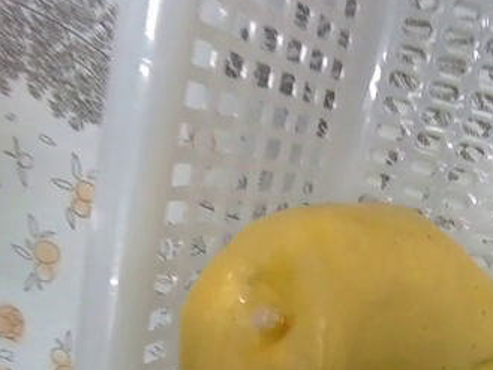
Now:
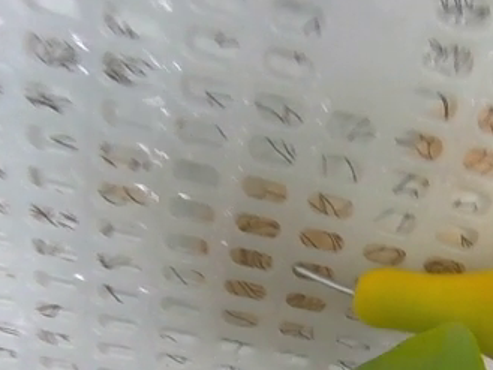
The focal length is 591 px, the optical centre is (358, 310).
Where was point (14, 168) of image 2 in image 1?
hidden
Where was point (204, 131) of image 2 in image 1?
[482, 258]
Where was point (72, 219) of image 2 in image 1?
hidden
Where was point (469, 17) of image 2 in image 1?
out of view
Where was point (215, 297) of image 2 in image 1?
hidden
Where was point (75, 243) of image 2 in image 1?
hidden
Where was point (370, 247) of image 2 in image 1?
out of view
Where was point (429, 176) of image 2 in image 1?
out of view
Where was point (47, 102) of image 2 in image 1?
hidden
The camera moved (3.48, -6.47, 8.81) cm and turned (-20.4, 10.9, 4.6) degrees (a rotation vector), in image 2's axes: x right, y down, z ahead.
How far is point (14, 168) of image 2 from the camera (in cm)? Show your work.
Match in image 1: hidden, so can't triangulate
Depth by eye: about 13.3 cm
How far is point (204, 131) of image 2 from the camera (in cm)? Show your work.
Match in image 1: (482, 258)
Lens distortion: small
With the camera's turn undone = (482, 258) rotated by (20.4, -10.9, -4.6) degrees = (360, 26)
Parallax in x = 360 - 204 = 156 px
Pixels from centre = 360 - 358 = 2 px
Depth = (focal length * move right - pixels from centre * move ahead) / parallax = (591 * 3.48 - 2 * 8.81) / 156 = (2056.68 - 17.62) / 156 = 2039.06 / 156 = 13.1 cm
